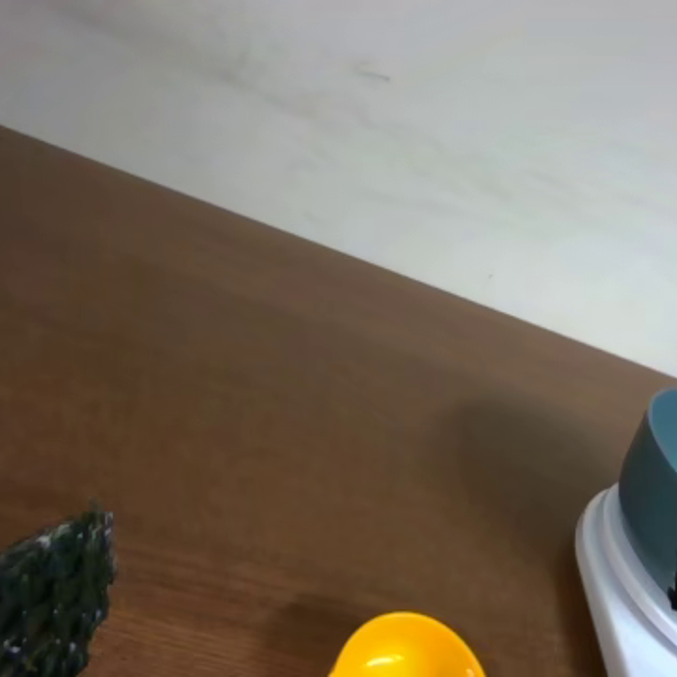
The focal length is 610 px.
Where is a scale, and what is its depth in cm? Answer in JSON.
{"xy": [636, 621], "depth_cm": 31.3}
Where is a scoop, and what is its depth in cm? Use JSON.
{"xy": [401, 645], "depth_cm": 24.6}
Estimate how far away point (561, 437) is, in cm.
48.6
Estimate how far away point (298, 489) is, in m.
0.33
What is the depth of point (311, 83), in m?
0.55
